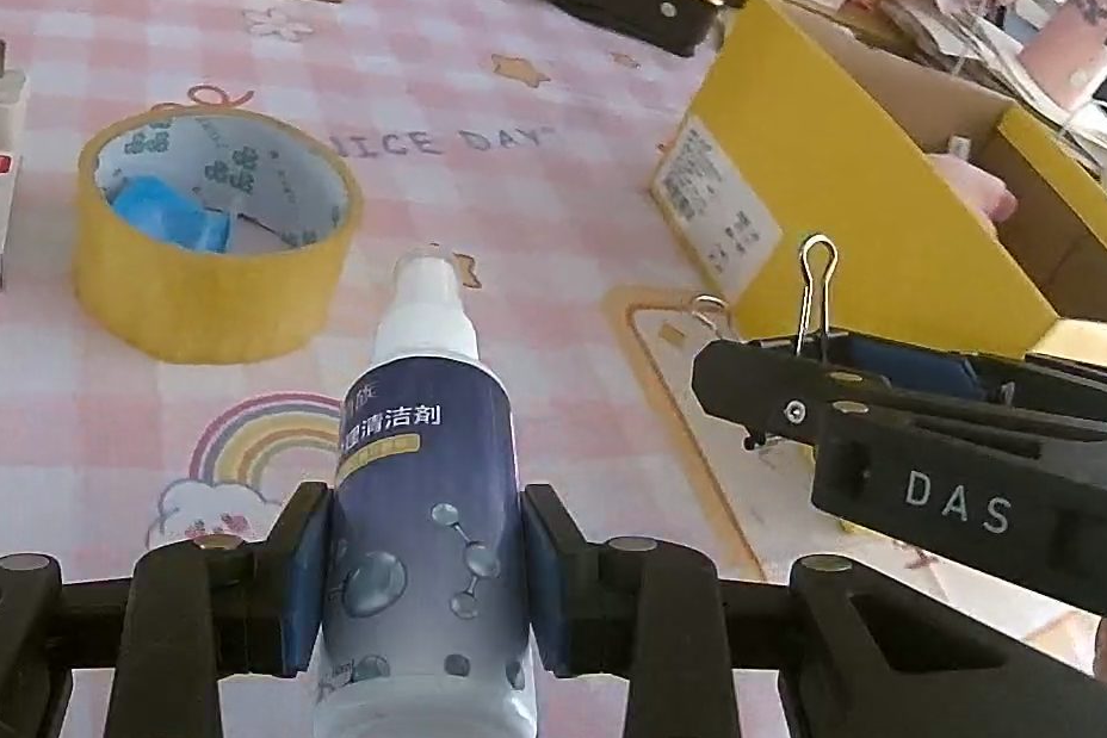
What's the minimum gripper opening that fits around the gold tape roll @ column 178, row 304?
about 8.3cm
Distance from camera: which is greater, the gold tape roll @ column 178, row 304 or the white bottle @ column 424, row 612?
the gold tape roll
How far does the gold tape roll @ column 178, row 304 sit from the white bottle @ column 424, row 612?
about 16.2cm
